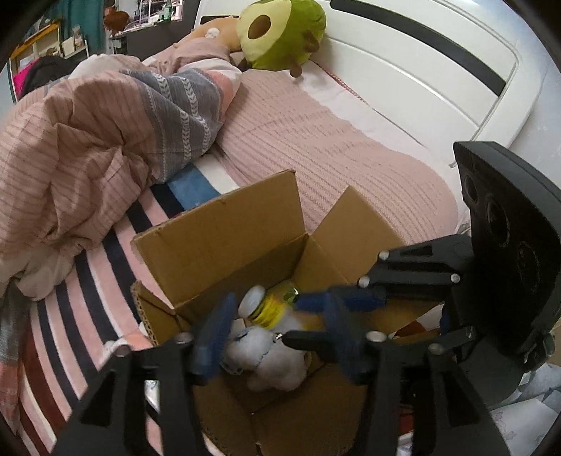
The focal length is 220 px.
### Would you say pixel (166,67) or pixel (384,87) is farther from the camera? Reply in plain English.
I'd go with pixel (384,87).

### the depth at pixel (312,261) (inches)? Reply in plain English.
About 9.4 in.

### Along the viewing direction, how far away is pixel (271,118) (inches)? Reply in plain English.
About 16.0 in from the camera.

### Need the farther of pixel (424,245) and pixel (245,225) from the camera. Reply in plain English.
Pixel (245,225) is further away.

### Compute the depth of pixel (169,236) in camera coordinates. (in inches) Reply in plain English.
Roughly 5.6 in.

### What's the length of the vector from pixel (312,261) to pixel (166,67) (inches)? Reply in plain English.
About 21.6 in apart.

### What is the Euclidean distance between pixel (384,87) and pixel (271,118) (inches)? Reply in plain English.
Roughly 13.4 in.

